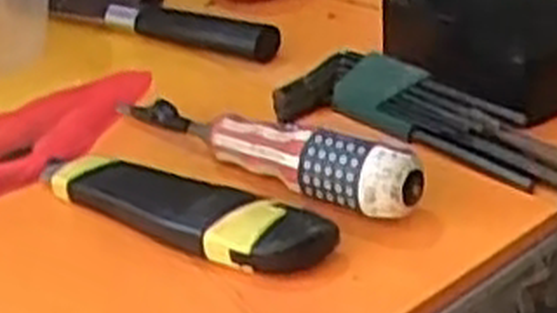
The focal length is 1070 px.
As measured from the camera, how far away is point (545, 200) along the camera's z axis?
474 millimetres

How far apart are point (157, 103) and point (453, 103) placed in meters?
0.149

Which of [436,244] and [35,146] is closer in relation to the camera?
[436,244]

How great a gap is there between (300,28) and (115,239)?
0.227m

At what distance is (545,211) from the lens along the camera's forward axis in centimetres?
46.9

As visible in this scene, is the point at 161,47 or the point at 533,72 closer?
the point at 533,72

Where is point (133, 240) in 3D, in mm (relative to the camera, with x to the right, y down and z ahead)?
(-64, 37, 469)

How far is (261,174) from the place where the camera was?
49.0 cm

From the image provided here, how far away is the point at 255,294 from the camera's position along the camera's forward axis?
0.428 meters

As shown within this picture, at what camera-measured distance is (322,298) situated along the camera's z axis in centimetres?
42.5

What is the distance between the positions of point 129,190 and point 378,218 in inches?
4.42

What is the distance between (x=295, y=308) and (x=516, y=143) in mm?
147

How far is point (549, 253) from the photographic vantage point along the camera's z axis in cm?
46.3

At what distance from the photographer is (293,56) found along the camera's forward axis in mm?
631

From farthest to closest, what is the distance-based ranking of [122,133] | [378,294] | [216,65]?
[216,65] → [122,133] → [378,294]

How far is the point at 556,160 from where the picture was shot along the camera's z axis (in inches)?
19.26

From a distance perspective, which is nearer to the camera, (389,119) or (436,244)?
(436,244)

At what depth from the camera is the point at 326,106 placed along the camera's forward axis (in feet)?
1.821

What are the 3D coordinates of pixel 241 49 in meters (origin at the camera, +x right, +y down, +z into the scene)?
(-0.022, -0.062, 0.619)

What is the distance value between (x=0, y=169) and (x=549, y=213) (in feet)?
0.866

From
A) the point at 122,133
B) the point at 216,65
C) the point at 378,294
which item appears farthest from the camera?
the point at 216,65

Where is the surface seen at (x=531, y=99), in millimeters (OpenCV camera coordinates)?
(126, -28, 529)

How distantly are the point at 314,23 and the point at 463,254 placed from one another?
0.825 ft
